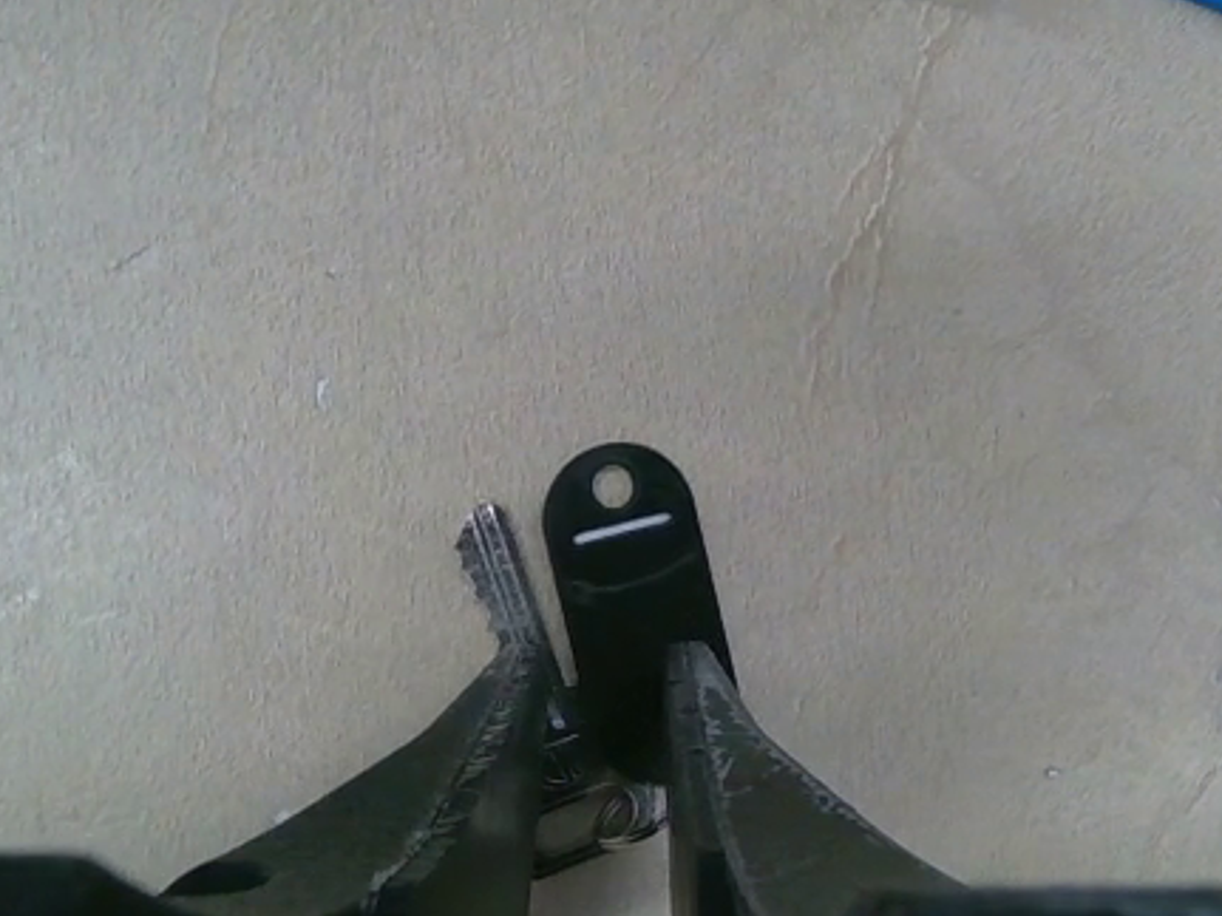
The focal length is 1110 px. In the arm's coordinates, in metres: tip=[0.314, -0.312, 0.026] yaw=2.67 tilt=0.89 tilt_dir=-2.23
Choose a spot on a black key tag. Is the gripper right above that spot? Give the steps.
Black key tag: at (622, 560)
Where the gripper would land: (601, 666)
Offset right in the picture ≈ 0.003 m
Offset up in the picture ≈ 0.014 m
Picture right, in the arm's axes = (cos(yaw), sin(yaw)) = (cos(2.67), sin(2.67)) = (-0.891, 0.454)
Picture up, in the arm's axes = (-sin(yaw), cos(yaw)) = (-0.454, -0.891)
Move = offset right × picture right + offset up × picture up = 0.003 × (-0.891, 0.454) + 0.014 × (-0.454, -0.891) = (-0.009, -0.011) m
Goal = tip + move = (0.314, -0.312) + (-0.009, -0.011) = (0.305, -0.323) m
Distance to move = √((-0.009)² + (-0.011)²) = 0.014 m
Lined up (within 0.02 m)? 0.014 < 0.02, so yes
